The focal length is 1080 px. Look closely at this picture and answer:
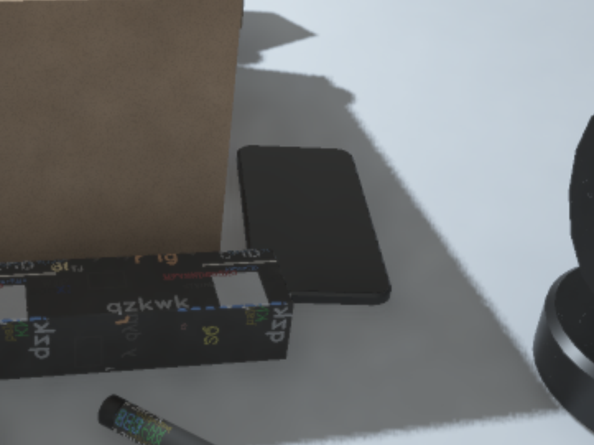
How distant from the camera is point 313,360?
21.81 inches

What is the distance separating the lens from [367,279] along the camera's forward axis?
0.604m

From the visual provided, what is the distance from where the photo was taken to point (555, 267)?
64.9 centimetres

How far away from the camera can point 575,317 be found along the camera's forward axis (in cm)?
55.2

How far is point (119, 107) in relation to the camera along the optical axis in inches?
20.43

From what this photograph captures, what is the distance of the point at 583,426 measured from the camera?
1.764ft

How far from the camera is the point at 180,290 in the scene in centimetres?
52.8

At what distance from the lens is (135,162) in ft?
1.768
